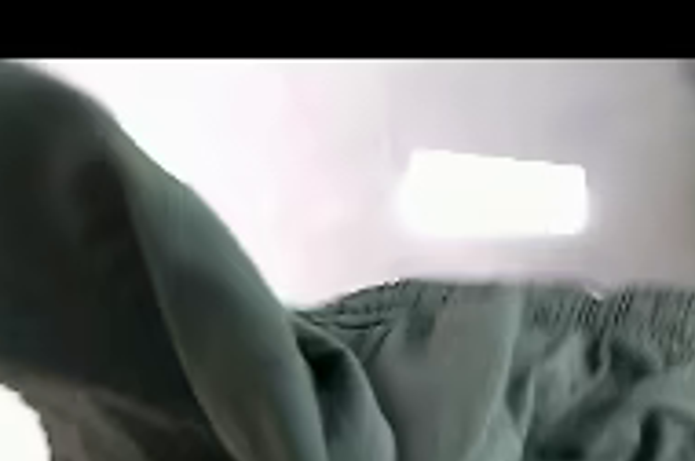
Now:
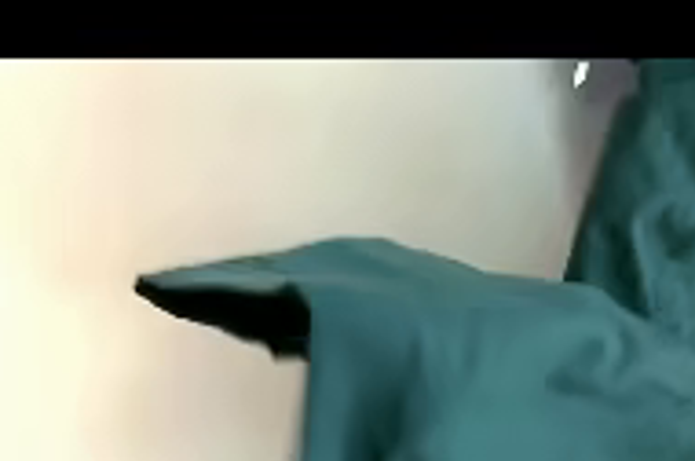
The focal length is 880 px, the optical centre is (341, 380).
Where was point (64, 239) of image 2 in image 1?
out of view
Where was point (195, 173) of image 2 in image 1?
out of view
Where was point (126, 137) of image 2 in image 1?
out of view
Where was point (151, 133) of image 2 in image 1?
out of view
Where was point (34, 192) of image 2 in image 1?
out of view
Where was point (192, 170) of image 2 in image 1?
out of view
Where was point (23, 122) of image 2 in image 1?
out of view
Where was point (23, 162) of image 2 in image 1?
out of view
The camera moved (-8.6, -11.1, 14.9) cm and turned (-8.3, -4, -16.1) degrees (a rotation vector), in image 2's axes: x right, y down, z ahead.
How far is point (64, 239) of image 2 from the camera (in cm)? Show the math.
In image 1: out of view, so can't triangulate
Depth ≈ 19.8 cm
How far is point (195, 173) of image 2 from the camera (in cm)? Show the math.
In image 1: out of view, so can't triangulate
Depth ≈ 21.1 cm
